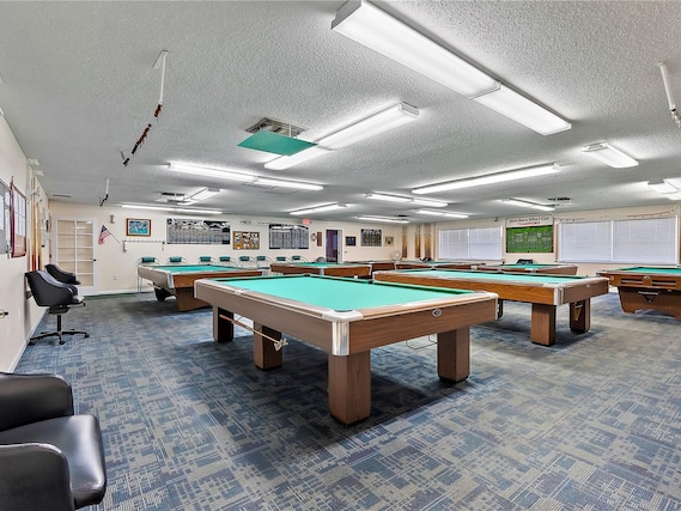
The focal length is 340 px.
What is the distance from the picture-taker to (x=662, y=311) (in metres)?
5.91

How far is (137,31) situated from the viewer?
1.88 metres

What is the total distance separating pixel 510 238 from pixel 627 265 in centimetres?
328

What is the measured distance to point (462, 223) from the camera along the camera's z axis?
501 inches

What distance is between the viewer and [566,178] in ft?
17.8

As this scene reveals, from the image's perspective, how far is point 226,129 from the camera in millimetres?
3382

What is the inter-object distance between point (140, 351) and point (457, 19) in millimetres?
4346

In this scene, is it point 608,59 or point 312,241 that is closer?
point 608,59

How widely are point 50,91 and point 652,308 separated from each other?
8.56m

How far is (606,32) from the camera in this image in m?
1.78

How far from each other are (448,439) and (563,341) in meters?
3.05

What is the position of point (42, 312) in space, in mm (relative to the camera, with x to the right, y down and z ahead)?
(-5145, 993, 6055)

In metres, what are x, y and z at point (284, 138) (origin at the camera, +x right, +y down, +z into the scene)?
(-0.51, -1.08, 3.14)

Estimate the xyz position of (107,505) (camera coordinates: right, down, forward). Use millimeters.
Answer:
(-1068, 1147, 1596)

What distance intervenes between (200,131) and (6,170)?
183 centimetres

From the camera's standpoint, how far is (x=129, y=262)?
9.65 meters

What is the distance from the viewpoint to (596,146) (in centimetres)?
360

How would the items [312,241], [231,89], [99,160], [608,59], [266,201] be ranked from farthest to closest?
1. [312,241]
2. [266,201]
3. [99,160]
4. [231,89]
5. [608,59]

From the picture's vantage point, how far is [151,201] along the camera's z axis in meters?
8.27

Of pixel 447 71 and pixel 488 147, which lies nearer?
pixel 447 71

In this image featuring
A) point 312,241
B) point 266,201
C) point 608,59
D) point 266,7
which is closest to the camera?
point 266,7

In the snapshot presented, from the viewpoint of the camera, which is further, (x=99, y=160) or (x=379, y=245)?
(x=379, y=245)

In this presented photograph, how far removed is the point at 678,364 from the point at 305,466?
3874 millimetres
